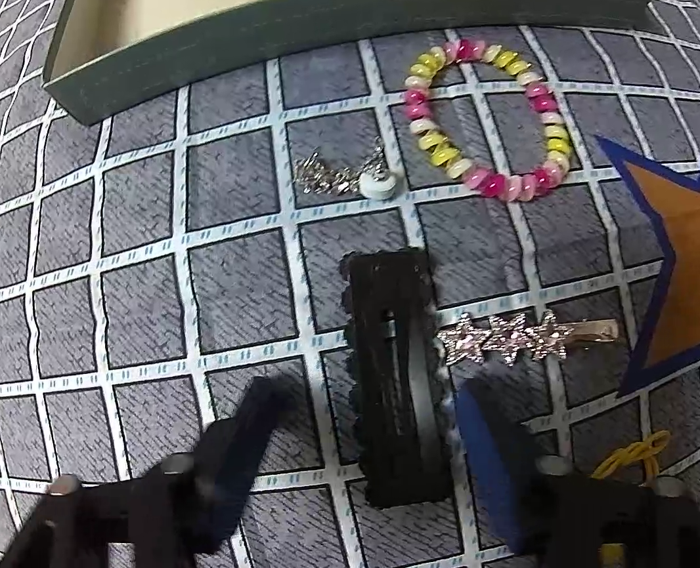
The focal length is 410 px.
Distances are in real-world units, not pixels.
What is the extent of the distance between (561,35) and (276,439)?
215 mm

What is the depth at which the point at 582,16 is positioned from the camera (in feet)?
0.470

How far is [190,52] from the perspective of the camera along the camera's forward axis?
13.0 cm

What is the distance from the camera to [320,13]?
12.8cm

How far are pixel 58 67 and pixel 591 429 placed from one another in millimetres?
255

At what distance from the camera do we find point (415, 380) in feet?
0.402

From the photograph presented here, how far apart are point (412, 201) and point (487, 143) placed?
39mm

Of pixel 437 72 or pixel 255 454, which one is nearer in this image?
pixel 255 454

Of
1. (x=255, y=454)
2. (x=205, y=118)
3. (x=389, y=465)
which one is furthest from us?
(x=205, y=118)

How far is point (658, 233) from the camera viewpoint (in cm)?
13.1

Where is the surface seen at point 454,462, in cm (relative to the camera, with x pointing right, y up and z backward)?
(3.3, -5.8, -11.9)

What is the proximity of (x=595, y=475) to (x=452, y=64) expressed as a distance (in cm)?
16.5

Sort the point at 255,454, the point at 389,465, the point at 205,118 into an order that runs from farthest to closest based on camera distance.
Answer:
1. the point at 205,118
2. the point at 389,465
3. the point at 255,454

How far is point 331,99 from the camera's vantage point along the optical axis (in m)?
0.143

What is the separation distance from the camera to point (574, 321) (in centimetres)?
12.6

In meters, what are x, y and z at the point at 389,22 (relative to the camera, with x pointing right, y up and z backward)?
(0.015, 0.108, -0.141)

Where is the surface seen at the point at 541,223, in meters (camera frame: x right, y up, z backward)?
(0.068, 0.022, -0.132)

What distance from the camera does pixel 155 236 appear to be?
13.5 cm

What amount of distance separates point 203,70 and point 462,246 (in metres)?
0.124

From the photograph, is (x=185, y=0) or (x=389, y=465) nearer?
(x=389, y=465)

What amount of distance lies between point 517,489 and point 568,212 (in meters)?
0.104

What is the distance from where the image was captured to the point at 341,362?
0.415 ft
